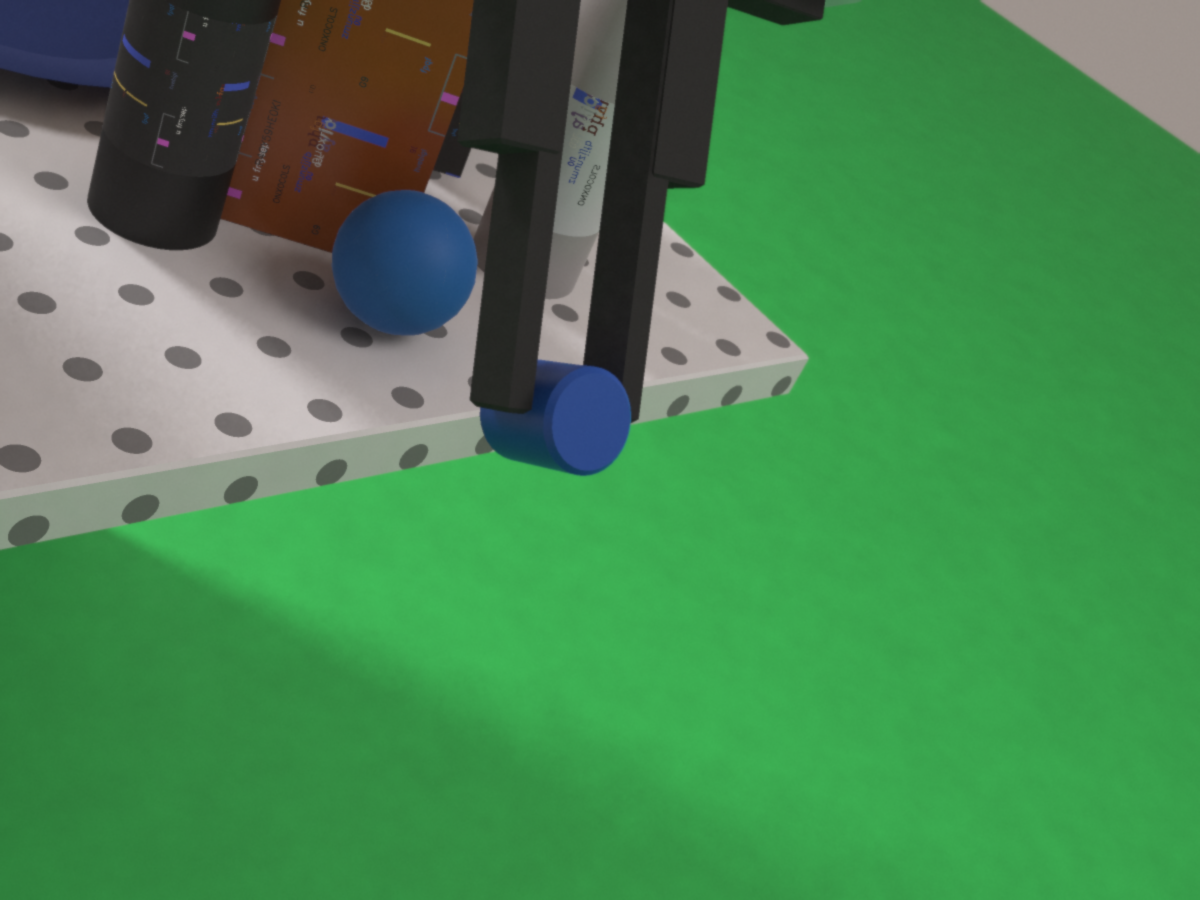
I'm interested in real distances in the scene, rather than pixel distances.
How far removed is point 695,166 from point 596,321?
1.76 inches

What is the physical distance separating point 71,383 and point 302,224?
0.564 ft

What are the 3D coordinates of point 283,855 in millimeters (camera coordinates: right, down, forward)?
(-301, 386, 1385)

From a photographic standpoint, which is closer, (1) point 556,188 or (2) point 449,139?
(1) point 556,188

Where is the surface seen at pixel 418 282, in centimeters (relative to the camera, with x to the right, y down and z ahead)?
(-8.0, -7.4, 64.4)

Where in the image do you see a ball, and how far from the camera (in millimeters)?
(404,262), 640 millimeters

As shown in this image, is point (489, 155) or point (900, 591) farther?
point (900, 591)

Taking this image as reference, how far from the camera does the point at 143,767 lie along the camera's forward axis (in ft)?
4.59

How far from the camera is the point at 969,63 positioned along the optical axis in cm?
454.8

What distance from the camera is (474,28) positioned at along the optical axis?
33.1 centimetres

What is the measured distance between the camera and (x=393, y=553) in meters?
1.77

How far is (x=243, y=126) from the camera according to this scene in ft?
2.14

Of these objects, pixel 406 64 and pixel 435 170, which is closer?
pixel 406 64

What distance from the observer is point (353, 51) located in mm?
657

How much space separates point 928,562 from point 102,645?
4.098ft

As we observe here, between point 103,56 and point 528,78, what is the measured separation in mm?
533

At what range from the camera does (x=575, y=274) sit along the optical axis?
0.77 meters

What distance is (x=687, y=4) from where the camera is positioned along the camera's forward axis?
1.138 feet
